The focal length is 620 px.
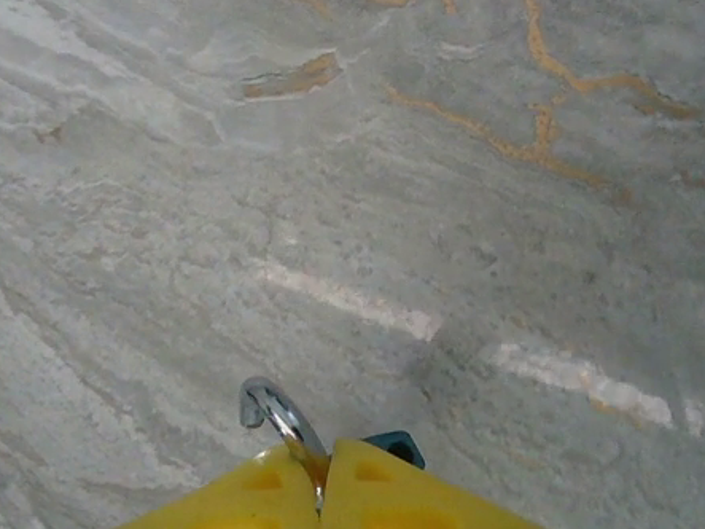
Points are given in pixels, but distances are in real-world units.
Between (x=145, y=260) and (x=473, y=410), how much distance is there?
0.09m

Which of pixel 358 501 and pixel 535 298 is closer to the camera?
pixel 358 501

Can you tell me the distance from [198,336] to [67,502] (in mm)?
101

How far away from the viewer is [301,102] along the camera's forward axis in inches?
5.11

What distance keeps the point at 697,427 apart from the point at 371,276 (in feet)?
0.22

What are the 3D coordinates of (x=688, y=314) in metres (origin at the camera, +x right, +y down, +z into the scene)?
(0.057, 0.008, 0.109)

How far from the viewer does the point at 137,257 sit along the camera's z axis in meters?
0.16

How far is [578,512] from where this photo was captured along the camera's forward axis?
12.8 cm

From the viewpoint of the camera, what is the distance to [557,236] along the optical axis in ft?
0.38

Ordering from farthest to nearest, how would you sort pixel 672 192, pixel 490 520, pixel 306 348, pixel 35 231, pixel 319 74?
pixel 35 231
pixel 306 348
pixel 319 74
pixel 672 192
pixel 490 520

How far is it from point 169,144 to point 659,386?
0.383ft

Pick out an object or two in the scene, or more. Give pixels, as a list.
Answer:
- padlock (393, 446)

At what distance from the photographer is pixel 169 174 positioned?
5.96 inches

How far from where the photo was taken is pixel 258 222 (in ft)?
0.47

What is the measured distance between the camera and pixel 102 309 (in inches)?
6.95

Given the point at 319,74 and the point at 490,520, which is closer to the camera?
the point at 490,520

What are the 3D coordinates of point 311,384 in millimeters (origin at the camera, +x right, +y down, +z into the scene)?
(-10, 29, 150)

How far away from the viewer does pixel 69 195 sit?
170 millimetres
